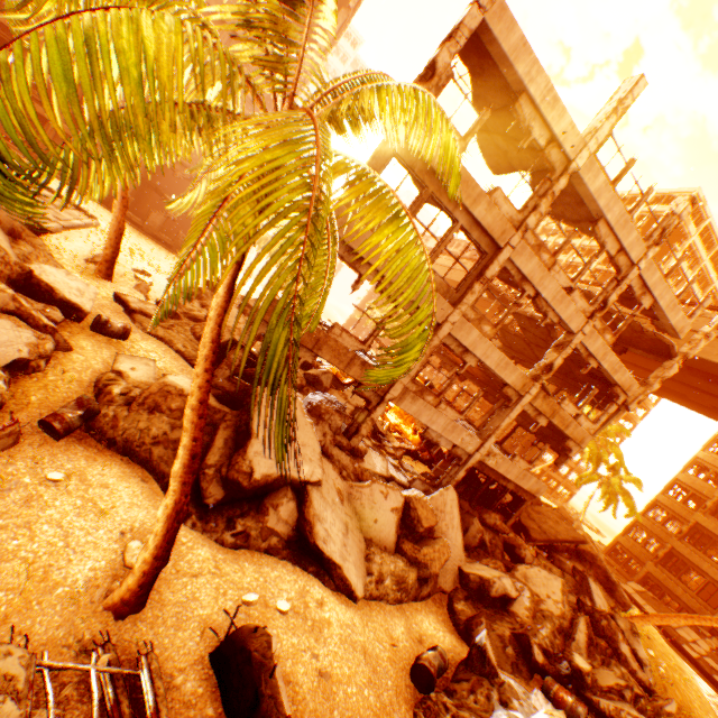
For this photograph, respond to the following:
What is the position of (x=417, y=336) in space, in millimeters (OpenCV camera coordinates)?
(684, -267, 4168)

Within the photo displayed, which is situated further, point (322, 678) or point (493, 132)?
point (493, 132)

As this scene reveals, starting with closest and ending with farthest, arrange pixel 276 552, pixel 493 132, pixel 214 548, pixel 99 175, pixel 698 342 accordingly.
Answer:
pixel 99 175 → pixel 214 548 → pixel 276 552 → pixel 493 132 → pixel 698 342

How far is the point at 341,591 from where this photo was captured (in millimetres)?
7988

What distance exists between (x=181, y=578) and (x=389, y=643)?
15.6 ft

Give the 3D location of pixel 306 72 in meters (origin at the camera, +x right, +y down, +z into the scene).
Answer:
(-4.49, -24.69, 30.92)

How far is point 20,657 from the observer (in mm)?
3590

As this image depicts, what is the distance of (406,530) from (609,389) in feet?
36.7

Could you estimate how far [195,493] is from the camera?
767cm

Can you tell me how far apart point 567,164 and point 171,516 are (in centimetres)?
1345

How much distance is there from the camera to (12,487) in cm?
593

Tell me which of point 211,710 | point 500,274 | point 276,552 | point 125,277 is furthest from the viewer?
point 125,277

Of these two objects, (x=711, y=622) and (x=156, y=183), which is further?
(x=156, y=183)

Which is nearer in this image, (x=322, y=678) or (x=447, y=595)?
(x=322, y=678)

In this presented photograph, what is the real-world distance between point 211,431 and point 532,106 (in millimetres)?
12283

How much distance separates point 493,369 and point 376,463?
17.8 ft

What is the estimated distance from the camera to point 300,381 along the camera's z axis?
15258 millimetres

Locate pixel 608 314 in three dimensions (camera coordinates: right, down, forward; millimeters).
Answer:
(12483, -2216, 17953)

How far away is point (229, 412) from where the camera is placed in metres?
9.28

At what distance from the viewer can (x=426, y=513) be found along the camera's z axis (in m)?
11.3

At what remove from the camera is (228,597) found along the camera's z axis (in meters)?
6.12

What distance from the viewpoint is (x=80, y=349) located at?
917cm

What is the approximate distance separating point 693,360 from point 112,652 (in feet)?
102
